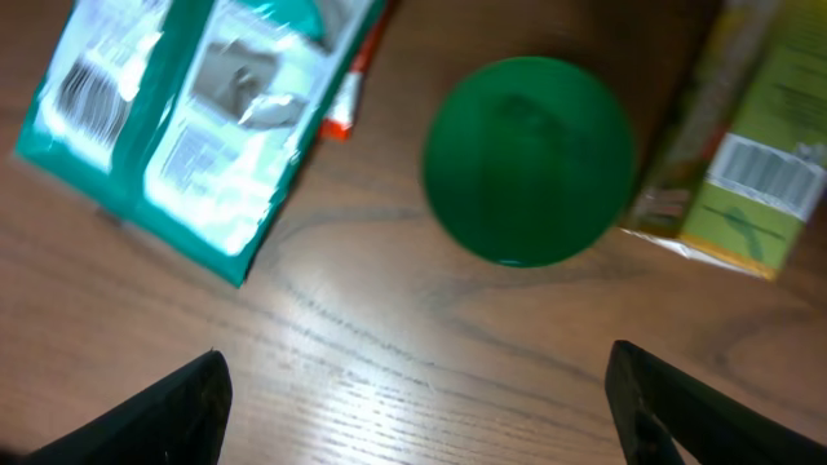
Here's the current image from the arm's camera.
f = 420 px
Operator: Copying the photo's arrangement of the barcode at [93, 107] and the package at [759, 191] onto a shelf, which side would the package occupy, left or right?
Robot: Right.
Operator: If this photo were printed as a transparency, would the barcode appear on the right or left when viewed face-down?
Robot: Right.
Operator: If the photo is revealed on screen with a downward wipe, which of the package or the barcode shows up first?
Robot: The barcode.
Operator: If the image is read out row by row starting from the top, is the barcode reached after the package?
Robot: No.
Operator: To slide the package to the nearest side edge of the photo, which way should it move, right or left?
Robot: Right.
